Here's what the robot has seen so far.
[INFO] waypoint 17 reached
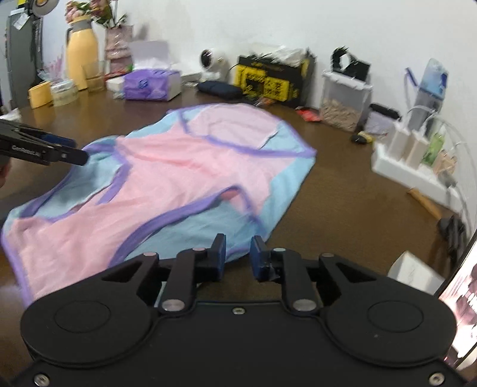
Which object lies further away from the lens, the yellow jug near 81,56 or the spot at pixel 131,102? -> Probably the yellow jug near 81,56.
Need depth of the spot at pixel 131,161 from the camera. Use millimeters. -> I'd say 282 millimeters.
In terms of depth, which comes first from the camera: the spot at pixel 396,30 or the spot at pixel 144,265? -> The spot at pixel 144,265, I think.
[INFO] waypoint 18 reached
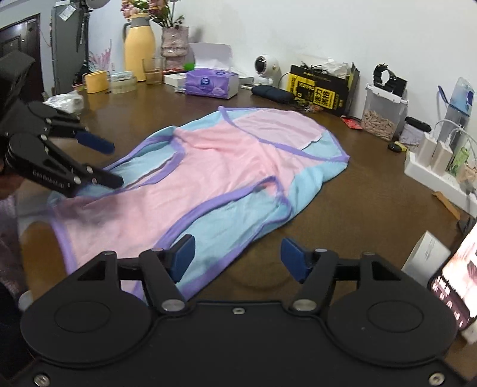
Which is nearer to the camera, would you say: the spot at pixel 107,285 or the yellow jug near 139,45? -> I'd say the spot at pixel 107,285.
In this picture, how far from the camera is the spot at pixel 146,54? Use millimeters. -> The depth is 768 millimeters.
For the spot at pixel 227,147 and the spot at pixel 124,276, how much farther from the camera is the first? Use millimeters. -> I'd say 269 millimeters.
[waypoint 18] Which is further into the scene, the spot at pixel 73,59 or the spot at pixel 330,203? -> I'd go with the spot at pixel 73,59.
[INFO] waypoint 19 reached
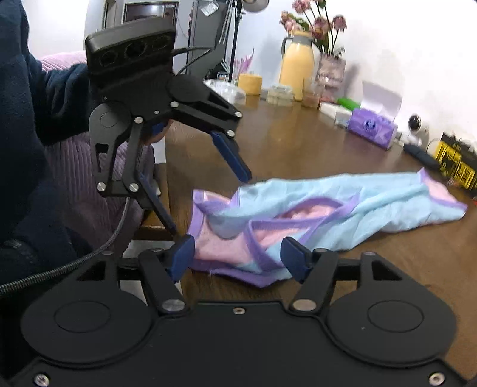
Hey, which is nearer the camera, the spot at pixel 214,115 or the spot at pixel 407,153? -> The spot at pixel 214,115.
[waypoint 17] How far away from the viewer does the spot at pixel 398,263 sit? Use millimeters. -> I'd say 169 millimeters.
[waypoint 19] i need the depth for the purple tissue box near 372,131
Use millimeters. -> I'd estimate 530 millimeters.
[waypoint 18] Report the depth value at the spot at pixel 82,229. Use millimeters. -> 200 millimeters or so.
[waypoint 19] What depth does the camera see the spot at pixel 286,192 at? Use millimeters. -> Maybe 246 millimeters.
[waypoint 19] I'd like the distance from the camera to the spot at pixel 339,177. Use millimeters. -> I'd say 291 millimeters.
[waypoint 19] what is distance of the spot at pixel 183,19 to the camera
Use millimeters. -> The spot at pixel 183,19 sits about 3101 millimeters away.
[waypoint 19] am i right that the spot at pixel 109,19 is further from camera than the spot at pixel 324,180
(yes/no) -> yes
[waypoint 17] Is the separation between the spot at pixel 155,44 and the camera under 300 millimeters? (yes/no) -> no
